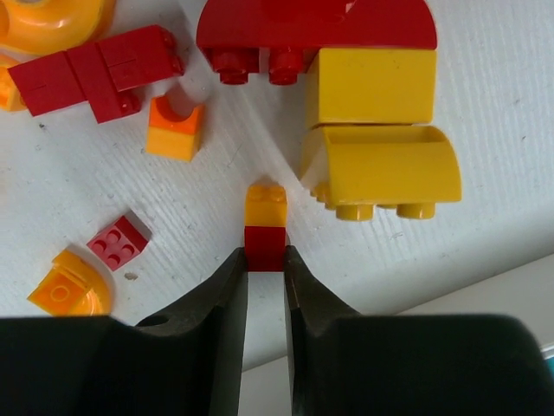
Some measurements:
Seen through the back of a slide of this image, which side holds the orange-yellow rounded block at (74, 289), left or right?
right
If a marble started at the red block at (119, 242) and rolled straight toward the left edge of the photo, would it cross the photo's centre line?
no
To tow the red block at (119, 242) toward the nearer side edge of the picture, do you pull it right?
no
